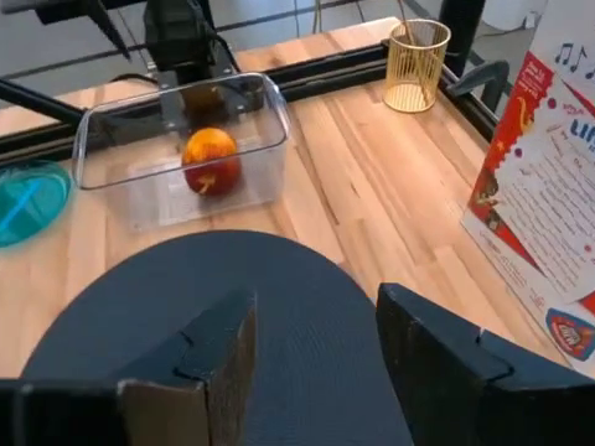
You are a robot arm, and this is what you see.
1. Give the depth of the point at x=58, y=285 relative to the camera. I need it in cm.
Roughly 46.3 cm.
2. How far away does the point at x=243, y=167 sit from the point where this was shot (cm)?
The depth is 47.4 cm.
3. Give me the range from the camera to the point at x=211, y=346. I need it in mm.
Depth: 68 mm.
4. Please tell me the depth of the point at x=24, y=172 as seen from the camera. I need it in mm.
578 mm.
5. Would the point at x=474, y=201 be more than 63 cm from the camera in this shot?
no
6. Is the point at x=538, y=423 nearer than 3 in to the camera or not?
yes
